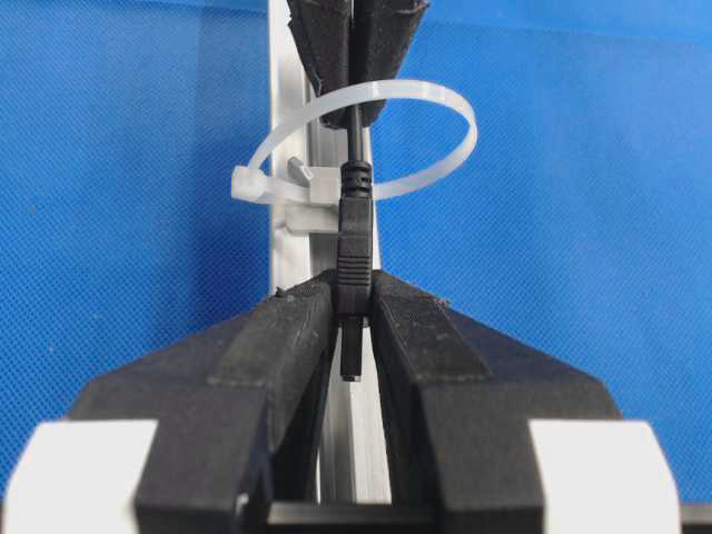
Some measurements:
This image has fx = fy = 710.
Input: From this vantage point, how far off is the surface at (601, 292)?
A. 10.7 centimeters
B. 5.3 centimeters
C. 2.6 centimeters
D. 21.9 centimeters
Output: D
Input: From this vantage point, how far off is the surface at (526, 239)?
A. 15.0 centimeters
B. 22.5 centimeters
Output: B
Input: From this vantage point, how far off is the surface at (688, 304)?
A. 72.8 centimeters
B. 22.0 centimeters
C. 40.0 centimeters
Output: B
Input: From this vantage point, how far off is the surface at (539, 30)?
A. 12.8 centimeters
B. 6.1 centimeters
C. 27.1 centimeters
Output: C
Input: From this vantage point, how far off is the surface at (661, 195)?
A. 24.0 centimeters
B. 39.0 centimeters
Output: A
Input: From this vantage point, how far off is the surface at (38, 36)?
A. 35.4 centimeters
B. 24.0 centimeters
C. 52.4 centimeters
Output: B
